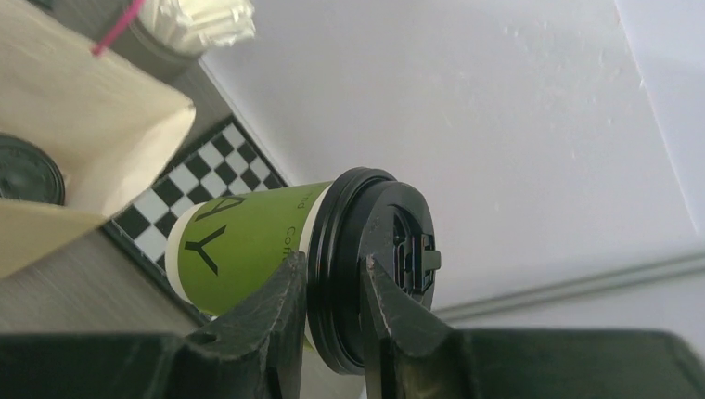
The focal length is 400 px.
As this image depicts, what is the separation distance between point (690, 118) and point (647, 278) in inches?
10.43

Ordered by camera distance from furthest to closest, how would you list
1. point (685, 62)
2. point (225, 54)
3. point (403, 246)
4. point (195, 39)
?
point (225, 54) → point (685, 62) → point (195, 39) → point (403, 246)

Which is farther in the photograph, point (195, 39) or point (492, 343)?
point (195, 39)

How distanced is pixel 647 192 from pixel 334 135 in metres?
0.502

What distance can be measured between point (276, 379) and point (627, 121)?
650mm

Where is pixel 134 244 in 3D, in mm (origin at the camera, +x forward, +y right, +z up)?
(484, -269, -56)

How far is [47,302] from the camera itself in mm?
408

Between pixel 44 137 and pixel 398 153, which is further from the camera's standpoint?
pixel 398 153

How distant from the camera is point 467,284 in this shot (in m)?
0.804

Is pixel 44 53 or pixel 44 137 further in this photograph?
pixel 44 137

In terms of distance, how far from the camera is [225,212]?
0.612 feet

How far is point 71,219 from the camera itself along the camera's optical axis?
22.6 cm

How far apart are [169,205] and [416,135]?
40.1 cm

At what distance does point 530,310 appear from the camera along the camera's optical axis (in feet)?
2.426

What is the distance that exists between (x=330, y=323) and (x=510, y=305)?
71.4 centimetres

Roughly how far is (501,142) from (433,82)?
14.3cm

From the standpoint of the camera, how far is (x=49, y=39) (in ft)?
0.814

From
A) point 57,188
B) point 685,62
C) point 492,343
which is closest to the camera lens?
point 492,343

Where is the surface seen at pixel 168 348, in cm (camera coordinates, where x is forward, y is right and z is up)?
(3.7, -1.7, -1.4)

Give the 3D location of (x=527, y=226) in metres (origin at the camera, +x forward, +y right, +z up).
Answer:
(0.699, 0.301, -0.048)

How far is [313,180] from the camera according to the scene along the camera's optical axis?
2.620 ft

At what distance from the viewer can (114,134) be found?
32.5cm

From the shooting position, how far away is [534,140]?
0.625 m
